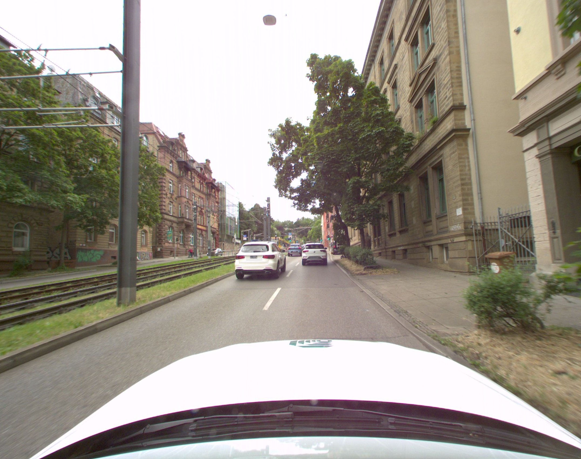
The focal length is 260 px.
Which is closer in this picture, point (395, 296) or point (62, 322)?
point (62, 322)

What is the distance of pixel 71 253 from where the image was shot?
26904 millimetres

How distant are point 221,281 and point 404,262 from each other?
1025cm

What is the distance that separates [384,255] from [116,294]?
16.1m

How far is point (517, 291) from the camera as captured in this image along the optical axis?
2970 mm

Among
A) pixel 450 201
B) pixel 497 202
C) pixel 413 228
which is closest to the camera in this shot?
pixel 497 202

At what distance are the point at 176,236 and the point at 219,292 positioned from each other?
41.9 m

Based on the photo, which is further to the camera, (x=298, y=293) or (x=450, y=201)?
(x=450, y=201)

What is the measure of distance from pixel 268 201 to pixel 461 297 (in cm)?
2805

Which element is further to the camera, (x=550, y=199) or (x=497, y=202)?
(x=497, y=202)

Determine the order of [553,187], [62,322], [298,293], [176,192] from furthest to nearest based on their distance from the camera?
[176,192] > [298,293] > [553,187] > [62,322]

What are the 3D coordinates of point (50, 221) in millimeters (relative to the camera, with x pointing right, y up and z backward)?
(-23506, 669, -27525)

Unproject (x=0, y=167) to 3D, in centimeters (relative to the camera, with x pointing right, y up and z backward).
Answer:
(-1552, 326, -1533)

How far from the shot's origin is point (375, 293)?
722cm

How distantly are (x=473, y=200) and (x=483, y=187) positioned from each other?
636 mm

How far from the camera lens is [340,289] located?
8352 mm

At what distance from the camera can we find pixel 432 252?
454 inches

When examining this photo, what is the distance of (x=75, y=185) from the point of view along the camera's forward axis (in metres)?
22.0

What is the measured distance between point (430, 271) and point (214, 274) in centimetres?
933

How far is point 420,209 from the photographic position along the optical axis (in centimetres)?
1256

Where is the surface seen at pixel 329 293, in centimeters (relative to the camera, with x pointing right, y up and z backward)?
(122, -193, -776)

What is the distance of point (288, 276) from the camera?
11.9 meters

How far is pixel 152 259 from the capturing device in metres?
34.8
